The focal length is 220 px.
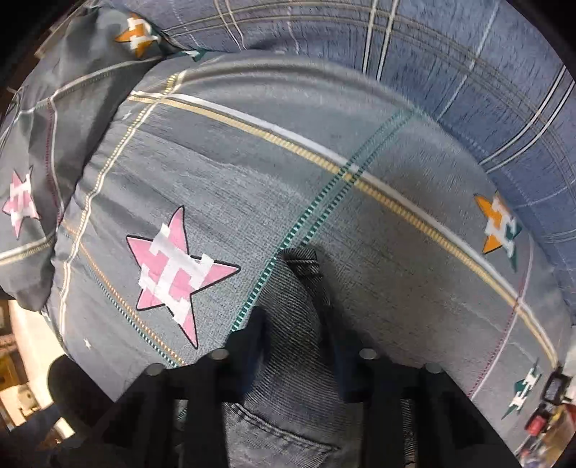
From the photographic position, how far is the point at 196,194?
0.15 meters

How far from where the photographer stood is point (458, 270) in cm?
12.9

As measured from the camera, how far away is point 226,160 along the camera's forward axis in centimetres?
15.1

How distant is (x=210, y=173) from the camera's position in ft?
0.49

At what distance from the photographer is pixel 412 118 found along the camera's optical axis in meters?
0.15

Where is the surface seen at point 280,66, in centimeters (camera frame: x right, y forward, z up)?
(-1.0, 16.1, 18.2)

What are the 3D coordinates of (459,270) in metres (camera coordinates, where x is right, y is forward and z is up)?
(0.125, 0.129, -0.014)

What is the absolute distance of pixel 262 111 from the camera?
152 mm

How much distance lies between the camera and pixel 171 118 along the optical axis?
161 millimetres

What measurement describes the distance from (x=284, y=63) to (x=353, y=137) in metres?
0.12

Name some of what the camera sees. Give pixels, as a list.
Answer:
- pants [291, 316]
- grey pillow [36, 162]

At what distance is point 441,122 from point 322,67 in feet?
0.41

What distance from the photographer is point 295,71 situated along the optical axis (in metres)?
0.16

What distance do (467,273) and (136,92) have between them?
1.247 feet

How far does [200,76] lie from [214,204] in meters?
0.16
